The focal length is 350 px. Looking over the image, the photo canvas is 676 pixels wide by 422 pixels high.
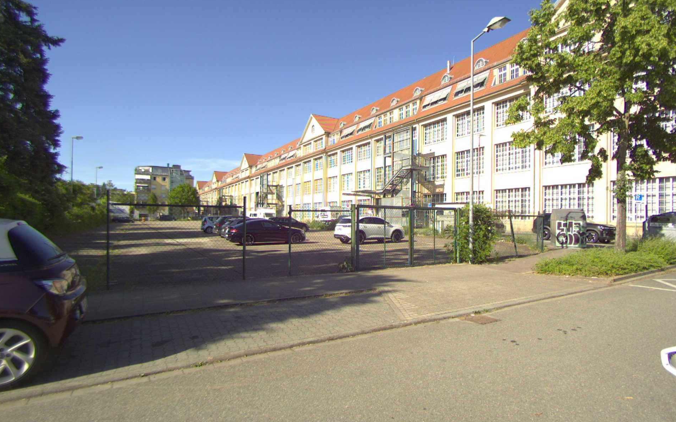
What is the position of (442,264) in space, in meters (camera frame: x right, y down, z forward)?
(3.14, 1.55, 10.42)

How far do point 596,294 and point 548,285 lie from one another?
3.31 ft

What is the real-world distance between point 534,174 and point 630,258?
29986mm

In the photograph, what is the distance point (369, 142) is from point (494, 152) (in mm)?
25505

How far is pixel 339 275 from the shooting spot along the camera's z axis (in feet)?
27.6

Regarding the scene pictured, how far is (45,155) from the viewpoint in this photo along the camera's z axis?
2484 cm

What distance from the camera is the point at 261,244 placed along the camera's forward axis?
1880 centimetres

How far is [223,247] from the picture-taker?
17.2 metres

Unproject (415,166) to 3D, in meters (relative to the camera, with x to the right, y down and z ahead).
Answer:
(10.26, -5.63, 46.26)

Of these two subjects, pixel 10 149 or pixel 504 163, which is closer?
pixel 10 149

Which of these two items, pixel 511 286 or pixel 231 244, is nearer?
pixel 511 286

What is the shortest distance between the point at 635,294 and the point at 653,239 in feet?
20.3

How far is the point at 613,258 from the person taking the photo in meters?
9.46

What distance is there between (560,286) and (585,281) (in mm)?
1320

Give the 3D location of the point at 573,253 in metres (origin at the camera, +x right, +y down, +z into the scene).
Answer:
(6.71, 1.18, 9.90)

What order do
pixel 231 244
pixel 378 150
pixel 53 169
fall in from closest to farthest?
pixel 231 244 < pixel 53 169 < pixel 378 150

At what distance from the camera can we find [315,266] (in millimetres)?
10655

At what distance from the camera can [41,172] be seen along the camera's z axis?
85.3 ft

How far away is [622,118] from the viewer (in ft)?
34.9

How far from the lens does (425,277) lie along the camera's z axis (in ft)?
27.3

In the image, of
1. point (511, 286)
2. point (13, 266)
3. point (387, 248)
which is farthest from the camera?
point (387, 248)

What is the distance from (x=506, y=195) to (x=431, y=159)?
13.2m
